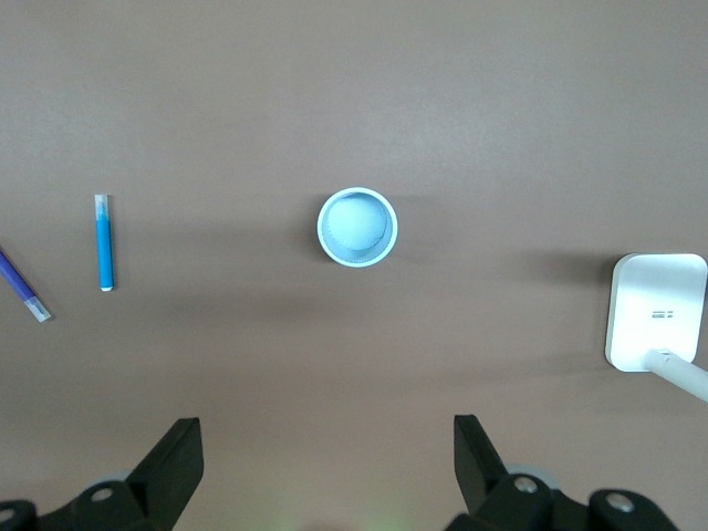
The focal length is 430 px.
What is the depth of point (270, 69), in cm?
53.6
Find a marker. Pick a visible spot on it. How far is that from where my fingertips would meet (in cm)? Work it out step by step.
Where the fingertips would meet: pixel (328, 423), depth ≈ 16.4 cm
Marker: pixel (102, 199), depth ≈ 56.7 cm
Ahead = object depth - fingertip depth = 56.7 - 16.4 = 40.3 cm
Right of the fingertips ≈ -32.9 cm
Down from the fingertips ≈ -15.0 cm
Distance = √(ahead² + right² + down²) = √(40.3² + (-32.9)² + (-15.0)²) = 54.1 cm
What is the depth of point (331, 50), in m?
0.531
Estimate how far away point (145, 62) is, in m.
0.535
